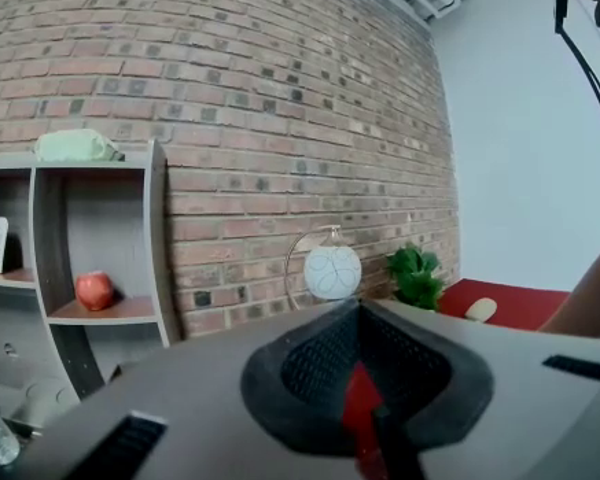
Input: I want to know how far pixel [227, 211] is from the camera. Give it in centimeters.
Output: 54 cm or so.
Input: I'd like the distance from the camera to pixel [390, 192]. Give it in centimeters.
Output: Close to 77 cm.
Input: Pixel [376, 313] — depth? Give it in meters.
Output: Around 0.10 m.
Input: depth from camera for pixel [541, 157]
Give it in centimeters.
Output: It's 53 cm away.
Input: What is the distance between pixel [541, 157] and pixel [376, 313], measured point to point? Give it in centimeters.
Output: roughly 129 cm
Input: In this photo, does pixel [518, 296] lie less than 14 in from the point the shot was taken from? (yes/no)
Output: no
